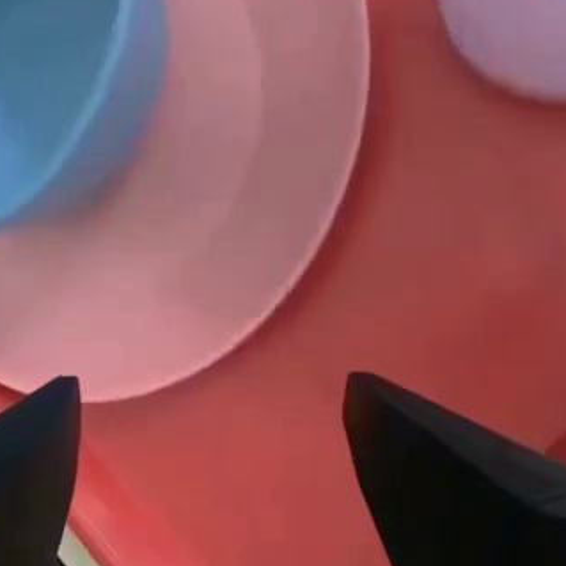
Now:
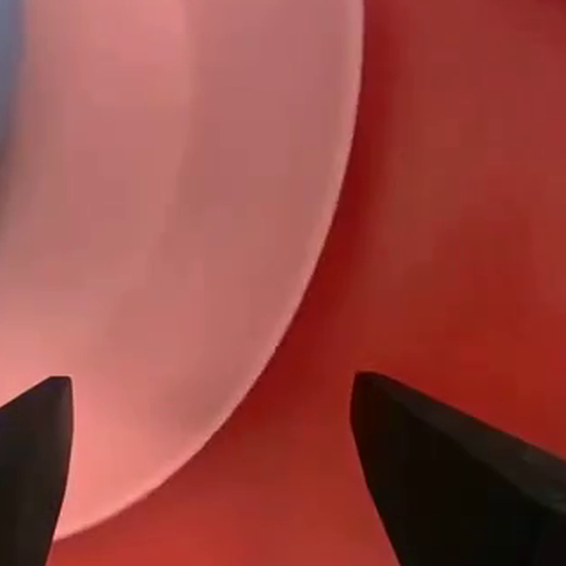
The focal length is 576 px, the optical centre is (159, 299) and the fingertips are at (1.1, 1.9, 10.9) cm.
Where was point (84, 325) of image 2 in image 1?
[159, 274]
